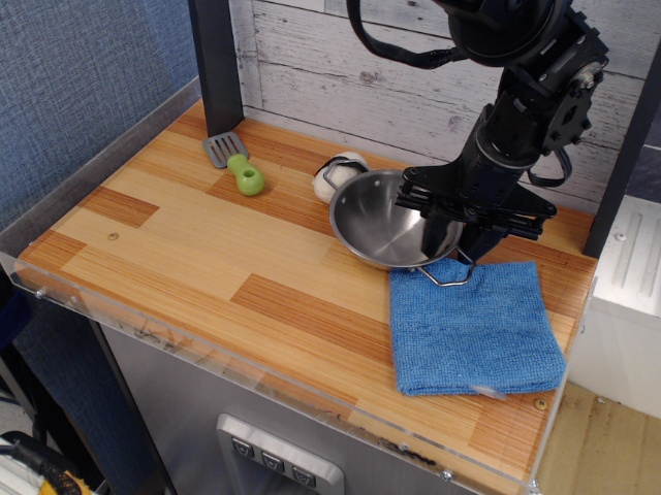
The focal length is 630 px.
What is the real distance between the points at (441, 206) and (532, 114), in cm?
9.5
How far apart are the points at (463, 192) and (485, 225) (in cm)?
4.0
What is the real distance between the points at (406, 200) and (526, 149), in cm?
9.1
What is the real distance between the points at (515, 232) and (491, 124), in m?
0.094
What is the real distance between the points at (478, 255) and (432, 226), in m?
0.044
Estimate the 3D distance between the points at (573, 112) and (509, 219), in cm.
9.7
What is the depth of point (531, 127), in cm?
34.5
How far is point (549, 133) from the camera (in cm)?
34.1
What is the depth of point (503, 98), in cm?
35.4
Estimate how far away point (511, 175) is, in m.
0.382
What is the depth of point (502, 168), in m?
0.367
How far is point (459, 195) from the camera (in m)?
0.405
